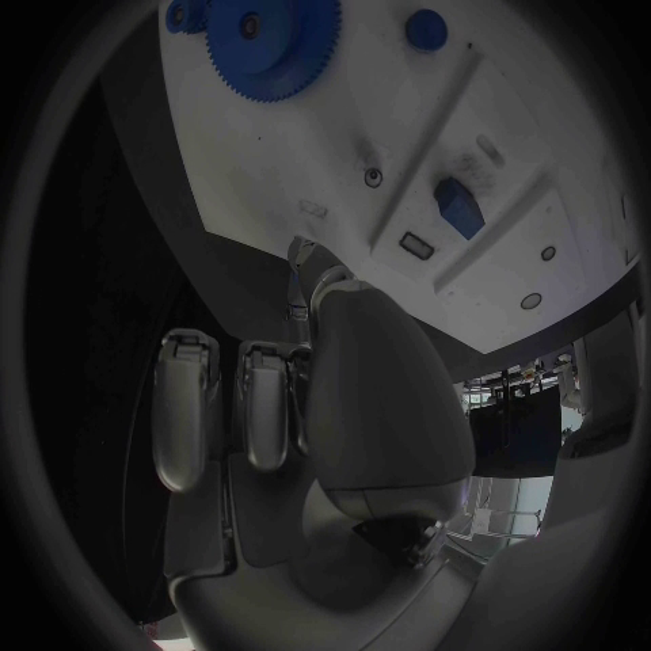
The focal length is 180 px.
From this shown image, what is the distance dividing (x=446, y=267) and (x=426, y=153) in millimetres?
83

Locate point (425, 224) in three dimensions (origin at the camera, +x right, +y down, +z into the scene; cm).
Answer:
(6.6, -5.1, 10.0)

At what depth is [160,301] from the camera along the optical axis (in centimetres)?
40.6

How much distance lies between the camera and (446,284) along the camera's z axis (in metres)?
0.133

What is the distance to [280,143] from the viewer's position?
0.088 meters

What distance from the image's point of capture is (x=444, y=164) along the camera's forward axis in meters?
0.068

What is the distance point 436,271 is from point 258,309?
26.6cm

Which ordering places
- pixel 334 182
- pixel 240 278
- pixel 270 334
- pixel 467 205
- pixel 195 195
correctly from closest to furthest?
1. pixel 467 205
2. pixel 334 182
3. pixel 195 195
4. pixel 240 278
5. pixel 270 334

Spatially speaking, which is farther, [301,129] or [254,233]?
[254,233]

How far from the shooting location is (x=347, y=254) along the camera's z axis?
6.00 inches

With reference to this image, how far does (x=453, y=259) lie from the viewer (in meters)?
0.117

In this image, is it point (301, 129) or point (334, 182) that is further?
point (334, 182)

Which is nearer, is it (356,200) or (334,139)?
(334,139)

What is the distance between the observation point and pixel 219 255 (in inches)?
7.88

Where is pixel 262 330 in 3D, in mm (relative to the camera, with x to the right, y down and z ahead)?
(-131, 11, 388)

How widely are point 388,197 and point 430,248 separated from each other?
4.3cm

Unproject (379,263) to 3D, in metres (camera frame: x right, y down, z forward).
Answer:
(0.049, -0.042, 0.150)

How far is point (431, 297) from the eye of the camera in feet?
0.526

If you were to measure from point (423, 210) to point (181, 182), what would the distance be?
0.659 ft

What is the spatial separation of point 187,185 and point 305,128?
12.2 centimetres

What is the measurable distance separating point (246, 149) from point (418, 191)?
0.111m

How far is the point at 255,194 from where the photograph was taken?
12.2 cm

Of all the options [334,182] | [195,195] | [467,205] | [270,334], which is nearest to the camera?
[467,205]
